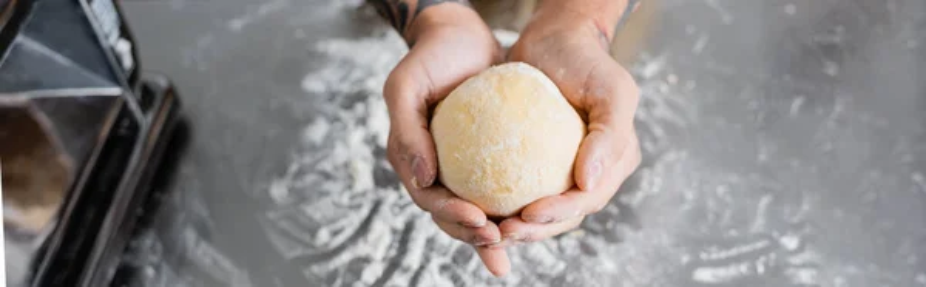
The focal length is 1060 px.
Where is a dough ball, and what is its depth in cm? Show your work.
Location: (506, 139)
Opposite edges: (440, 178), (568, 102)
Apparent span = sqrt((568 - 440)^2 + (178 - 102)^2) = 149 px
True span ≈ 8.9 cm
Depth = focal length * true span / apparent span = 1060 * 8.9 / 149 = 63.3 cm
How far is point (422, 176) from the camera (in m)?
0.646
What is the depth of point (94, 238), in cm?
73.4
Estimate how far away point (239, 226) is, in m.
0.774
